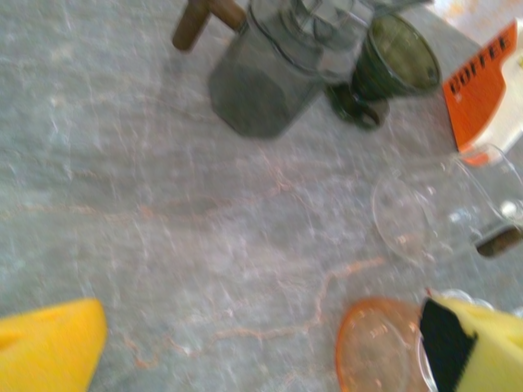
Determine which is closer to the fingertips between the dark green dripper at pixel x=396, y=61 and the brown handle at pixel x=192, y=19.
the brown handle
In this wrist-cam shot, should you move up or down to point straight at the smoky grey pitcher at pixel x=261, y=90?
up
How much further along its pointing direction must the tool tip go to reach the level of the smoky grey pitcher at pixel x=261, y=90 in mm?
196 millimetres
